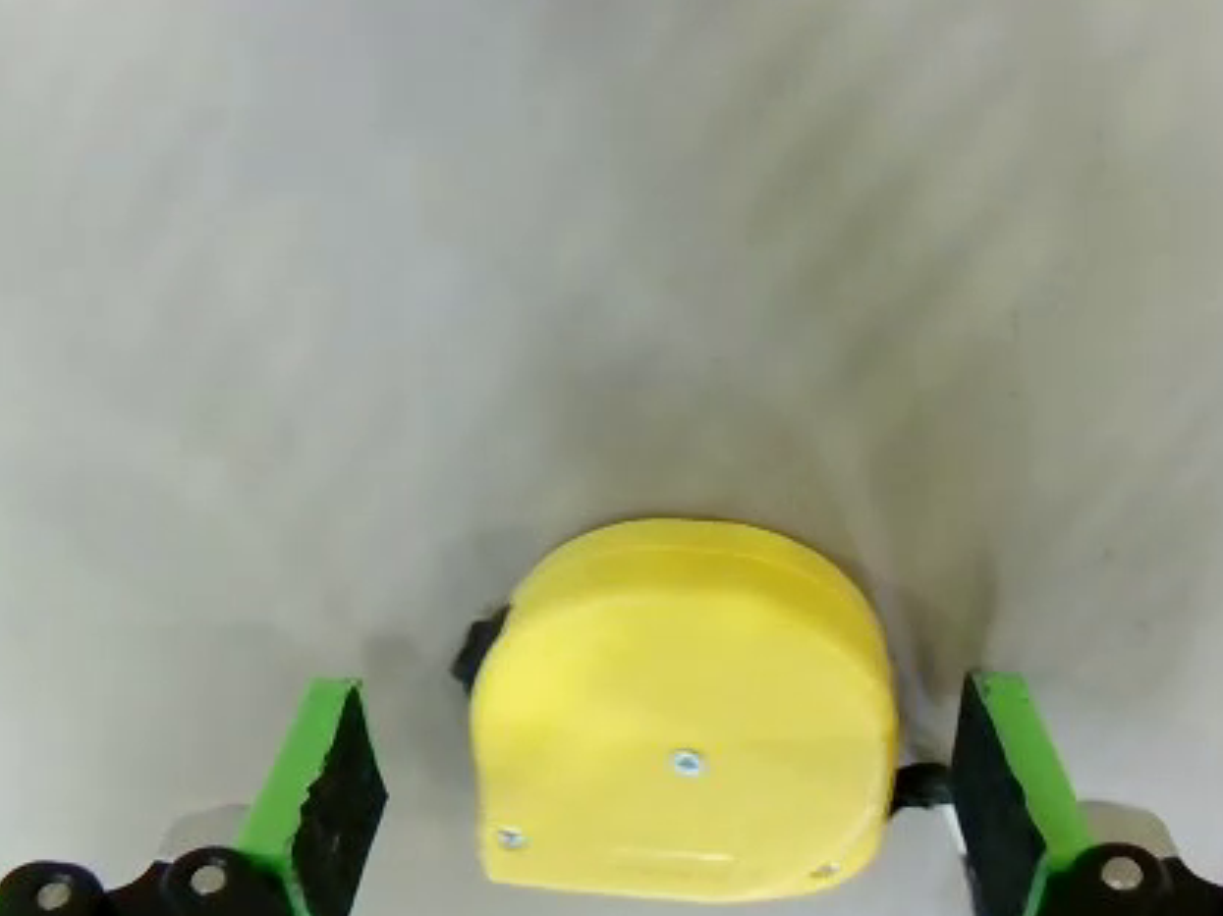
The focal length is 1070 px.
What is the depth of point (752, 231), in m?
0.13
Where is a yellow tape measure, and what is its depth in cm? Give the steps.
Location: (688, 711)
Edges: (470, 711), (897, 711)
Span in the image = 897 - 470 = 427 px
Actual span ≈ 5.5 cm
Distance = focal length × actual span / span in the image = 1070 × 5.5 / 427 = 13.8 cm
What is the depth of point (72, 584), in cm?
16.3
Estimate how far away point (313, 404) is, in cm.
14.4
